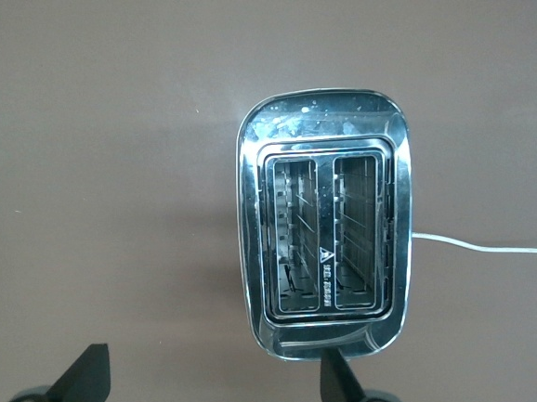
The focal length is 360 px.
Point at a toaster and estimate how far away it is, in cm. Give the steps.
Pixel: (323, 245)
Edges: (239, 226), (411, 222)
Span in pixels = √((411 − 239)² + (226 − 222)²) = 172 px
Real span ≈ 15.4 cm
Distance from the camera = focal length × real span / span in pixels = 360 × 15.4 / 172 = 32.2 cm
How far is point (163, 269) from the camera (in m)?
0.520
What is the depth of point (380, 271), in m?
0.334
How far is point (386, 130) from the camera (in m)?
0.303
